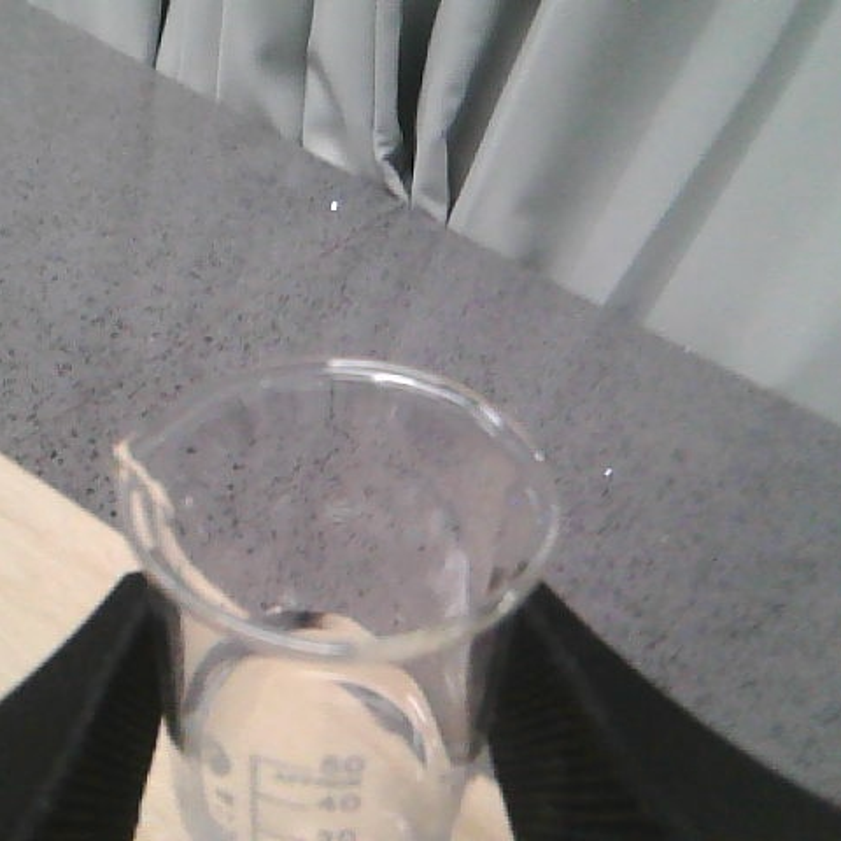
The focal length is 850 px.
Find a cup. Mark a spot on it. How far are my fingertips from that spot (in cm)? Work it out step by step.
Where the fingertips would meet: pixel (343, 634), depth ≈ 11.7 cm
Cup: pixel (342, 521), depth ≈ 12.9 cm
Forward = object depth - fingertip depth = 12.9 - 11.7 = 1.2 cm
Right of the fingertips ≈ 0.0 cm
Down from the fingertips ≈ -1.4 cm
Total distance = √(forward² + right² + down²) = √(1.2² + 0.0² + (-1.4)²) = 1.8 cm
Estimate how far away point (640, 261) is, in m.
0.501
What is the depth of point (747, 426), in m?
0.438
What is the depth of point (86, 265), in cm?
38.5
